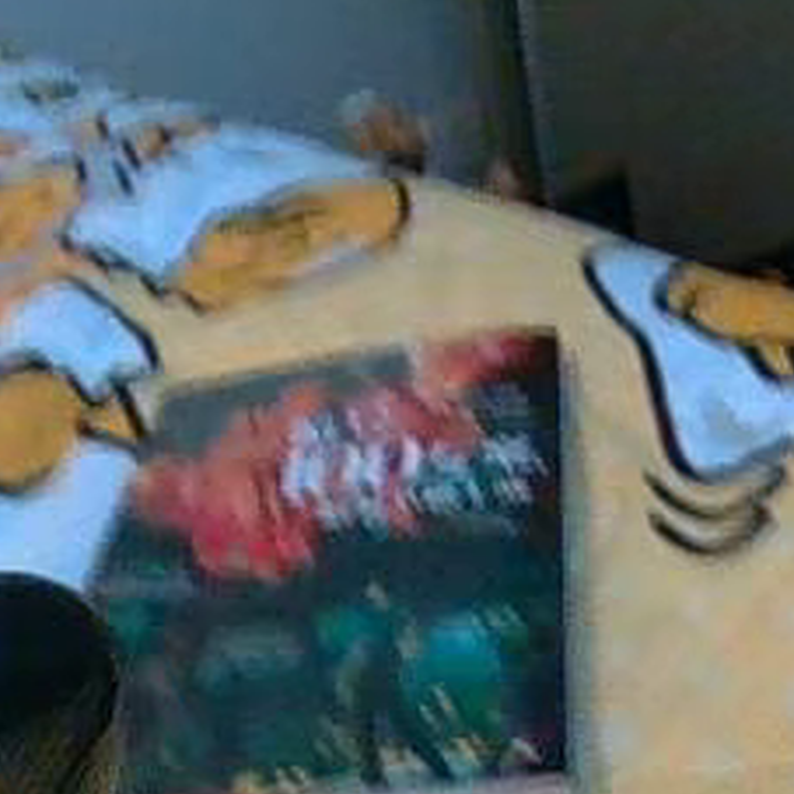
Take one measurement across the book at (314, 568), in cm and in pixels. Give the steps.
Real span ~ 13.6 cm
Edge pixels: (95, 581), (566, 555)
Span in pixels = sqrt((566 - 95)**2 + (581 - 555)**2) = 472 px
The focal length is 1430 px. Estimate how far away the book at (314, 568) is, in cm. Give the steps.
Depth = focal length * real span / span in pixels = 1430 * 13.6 / 472 = 41.2 cm
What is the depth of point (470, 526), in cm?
40.0
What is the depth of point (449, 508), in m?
0.408
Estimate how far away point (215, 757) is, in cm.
34.5
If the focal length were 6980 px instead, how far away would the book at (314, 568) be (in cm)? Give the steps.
Depth = focal length * real span / span in pixels = 6980 * 13.6 / 472 = 201.1 cm
